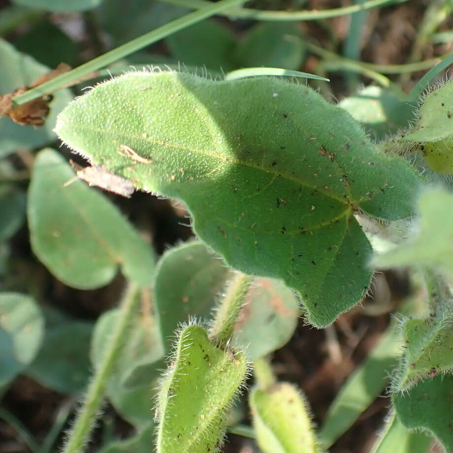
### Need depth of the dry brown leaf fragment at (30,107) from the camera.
Roughly 6.2 inches from the viewpoint.

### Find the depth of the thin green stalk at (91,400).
Approximately 6.4 inches.

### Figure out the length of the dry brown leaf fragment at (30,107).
Probably 0.5 inches.

